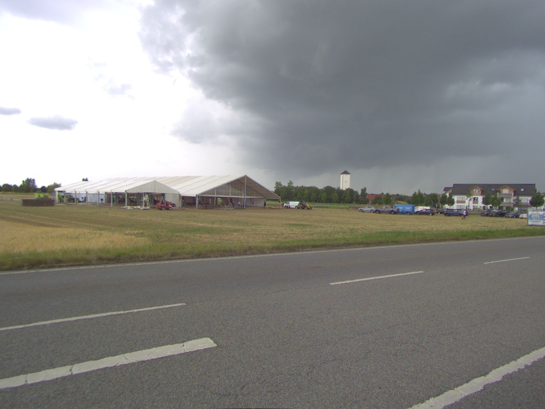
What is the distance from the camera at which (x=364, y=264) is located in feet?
28.9

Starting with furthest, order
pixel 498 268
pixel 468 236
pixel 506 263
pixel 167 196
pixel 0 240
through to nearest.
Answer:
pixel 167 196
pixel 468 236
pixel 0 240
pixel 506 263
pixel 498 268

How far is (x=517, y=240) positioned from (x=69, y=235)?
2043 cm

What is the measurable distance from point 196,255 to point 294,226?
21.5 metres

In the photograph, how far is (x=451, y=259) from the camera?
9.82 metres

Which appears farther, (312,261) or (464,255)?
(464,255)

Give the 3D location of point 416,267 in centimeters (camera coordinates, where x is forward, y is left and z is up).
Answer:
(851, -356, -151)

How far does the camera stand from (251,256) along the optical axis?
31.6ft

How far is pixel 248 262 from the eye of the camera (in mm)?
8720

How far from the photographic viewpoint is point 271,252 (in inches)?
412

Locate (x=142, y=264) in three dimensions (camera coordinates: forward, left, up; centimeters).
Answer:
(800, 318, -140)

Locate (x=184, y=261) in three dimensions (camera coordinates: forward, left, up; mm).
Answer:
(8547, 2281, -1420)

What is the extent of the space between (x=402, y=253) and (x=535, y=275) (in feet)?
11.3

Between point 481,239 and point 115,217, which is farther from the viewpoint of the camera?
point 115,217

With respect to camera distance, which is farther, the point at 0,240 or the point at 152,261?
the point at 0,240

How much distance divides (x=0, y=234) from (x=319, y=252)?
12715mm

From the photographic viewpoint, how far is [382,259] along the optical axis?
9.57m

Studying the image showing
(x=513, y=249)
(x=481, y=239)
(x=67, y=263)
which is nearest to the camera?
(x=67, y=263)

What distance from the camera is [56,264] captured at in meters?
7.56

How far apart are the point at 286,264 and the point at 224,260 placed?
5.46 ft

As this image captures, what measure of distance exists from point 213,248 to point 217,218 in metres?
27.9

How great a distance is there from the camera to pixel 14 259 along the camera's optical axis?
295 inches

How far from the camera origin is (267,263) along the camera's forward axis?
846 centimetres
